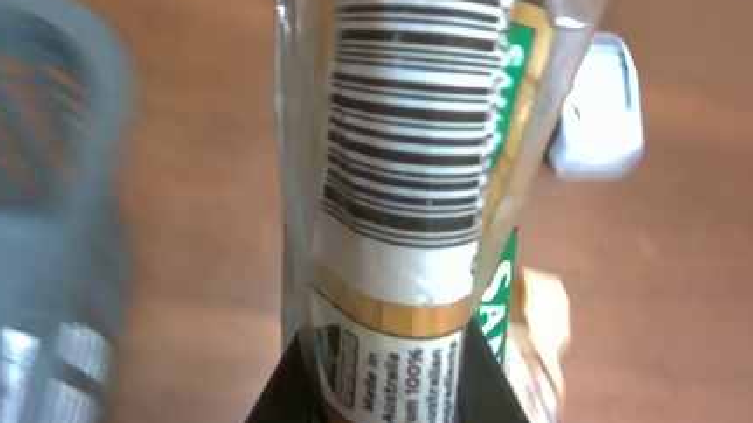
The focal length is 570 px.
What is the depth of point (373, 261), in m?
0.063
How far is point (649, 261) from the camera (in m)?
0.609
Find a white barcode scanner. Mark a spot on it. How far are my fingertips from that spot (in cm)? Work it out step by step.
Where the fingertips would meet: pixel (367, 349), depth ≈ 9.5 cm
White barcode scanner: pixel (598, 138), depth ≈ 59.5 cm
Ahead = object depth − fingertip depth = 59.5 − 9.5 = 50.0 cm
Right of the fingertips ≈ 23.8 cm
Down from the fingertips ≈ -4.4 cm
Straight-line distance = √(ahead² + right² + down²) = √(50.0² + 23.8² + (-4.4)²) = 55.5 cm
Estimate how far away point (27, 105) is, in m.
0.531
